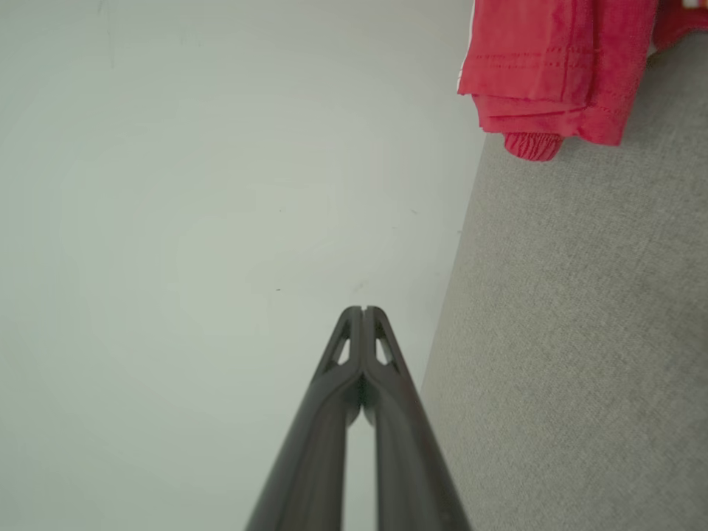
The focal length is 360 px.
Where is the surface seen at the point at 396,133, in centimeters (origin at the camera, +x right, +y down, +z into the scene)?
(4.0, -12.4, 34.0)

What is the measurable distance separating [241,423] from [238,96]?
1.246 ft

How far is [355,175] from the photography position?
35.4 centimetres

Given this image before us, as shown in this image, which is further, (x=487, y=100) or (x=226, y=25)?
(x=226, y=25)

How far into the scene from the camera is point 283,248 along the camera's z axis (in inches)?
15.10

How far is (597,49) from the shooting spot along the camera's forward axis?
0.314 ft

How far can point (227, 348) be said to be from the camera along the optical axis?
16.85 inches

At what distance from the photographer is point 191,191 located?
37.3cm

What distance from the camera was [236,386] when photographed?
0.445 m

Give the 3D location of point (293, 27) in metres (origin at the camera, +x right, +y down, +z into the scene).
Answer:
(-0.054, -0.213, 0.323)

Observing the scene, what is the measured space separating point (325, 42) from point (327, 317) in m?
0.272

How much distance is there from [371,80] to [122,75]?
0.237m

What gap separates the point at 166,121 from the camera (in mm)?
355

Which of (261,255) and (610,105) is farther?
(261,255)

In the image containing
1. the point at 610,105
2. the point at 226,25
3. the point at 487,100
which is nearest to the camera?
the point at 610,105

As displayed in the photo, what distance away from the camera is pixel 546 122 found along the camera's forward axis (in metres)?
0.120

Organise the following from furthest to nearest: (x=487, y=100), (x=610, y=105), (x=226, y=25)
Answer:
(x=226, y=25)
(x=487, y=100)
(x=610, y=105)

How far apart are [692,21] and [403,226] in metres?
0.285

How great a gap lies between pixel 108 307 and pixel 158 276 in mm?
81

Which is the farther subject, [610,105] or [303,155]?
[303,155]

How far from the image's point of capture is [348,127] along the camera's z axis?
341mm

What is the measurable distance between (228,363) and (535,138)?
1.328ft

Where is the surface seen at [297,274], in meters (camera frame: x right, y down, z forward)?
(-0.060, 0.010, 0.392)
